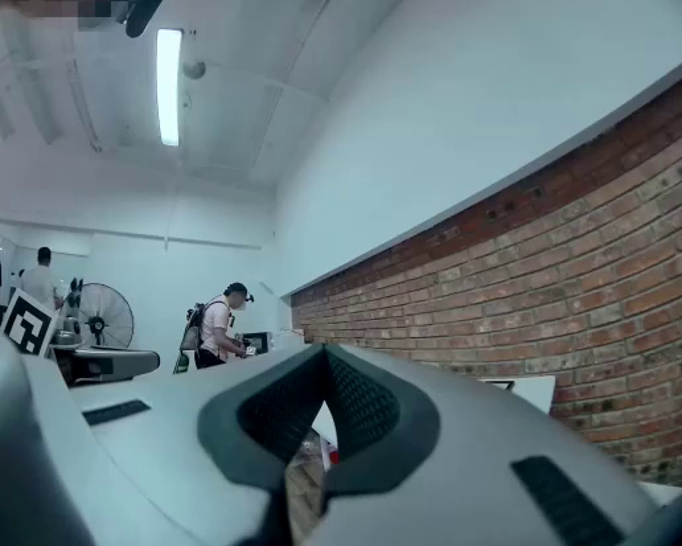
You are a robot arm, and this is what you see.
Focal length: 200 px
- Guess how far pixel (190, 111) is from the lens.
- Roughly 1.35 meters from the viewpoint.
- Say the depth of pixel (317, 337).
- 1.85 meters or so.
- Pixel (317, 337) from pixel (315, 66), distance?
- 2.50 meters or so.
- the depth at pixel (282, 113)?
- About 1.63 meters.
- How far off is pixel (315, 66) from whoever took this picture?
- I'd say 1.19 meters.
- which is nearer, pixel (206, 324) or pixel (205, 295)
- Pixel (206, 324) is in front.
